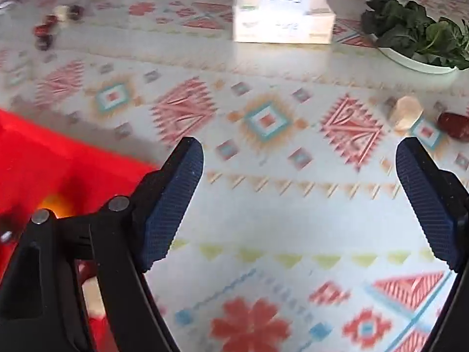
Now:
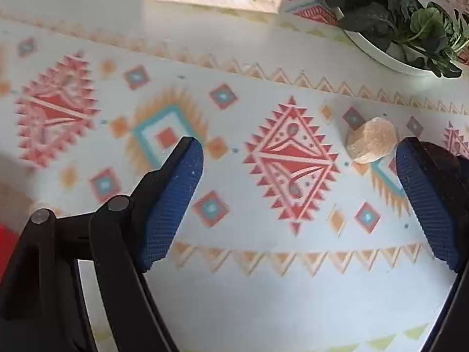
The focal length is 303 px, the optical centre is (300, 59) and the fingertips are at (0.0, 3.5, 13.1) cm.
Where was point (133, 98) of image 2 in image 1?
[240, 101]
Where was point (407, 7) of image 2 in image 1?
[422, 24]
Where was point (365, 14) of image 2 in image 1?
[392, 34]
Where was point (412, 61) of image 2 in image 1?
[432, 62]
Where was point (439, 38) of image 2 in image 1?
[447, 41]
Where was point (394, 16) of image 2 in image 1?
[414, 32]
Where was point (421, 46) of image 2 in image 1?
[436, 50]
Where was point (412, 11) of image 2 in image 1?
[426, 26]
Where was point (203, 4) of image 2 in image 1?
[277, 42]
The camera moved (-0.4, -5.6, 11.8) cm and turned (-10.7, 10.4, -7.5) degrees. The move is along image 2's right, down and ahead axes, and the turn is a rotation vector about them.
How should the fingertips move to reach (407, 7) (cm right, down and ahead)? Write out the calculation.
Same point in image 1: (422, 24)
Lens distortion: too large to triangulate
Estimated depth ≈ 31.4 cm
Right of the camera ≈ 11.8 cm
Down from the camera ≈ -5.7 cm
Offset = (right, down, depth) - fingertips = (11.8, -5.7, 31.4) - (0.0, 3.5, 13.1) = (11.8, -9.2, 18.3) cm
Would the fingertips close on that exact spot? no
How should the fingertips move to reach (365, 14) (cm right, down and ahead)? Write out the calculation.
Same point in image 1: (392, 34)
Lens distortion: small
Corrected for the turn = (392, 34) rotated by (10.7, -10.4, 7.5) degrees = (342, -14)
Disparity in y = -14 - 14 = -28 px
Pixels from centre = -14 - 59 = -73 px
Depth = (focal length · move down - pixels from centre · move ahead) / disparity = (303 · (-5.6) - (-73) · 11.8) / (-28) = (-1696.8 - (-861.4)) / (-28) = -835.4 / (-28) = 29.8 cm
Right of the camera ≈ 6.6 cm
Down from the camera ≈ -4.5 cm
Offset = (right, down, depth) - fingertips = (6.6, -4.5, 29.8) - (0.0, 3.5, 13.1) = (6.6, -8.0, 16.7) cm
Would the fingertips close on that exact spot? no
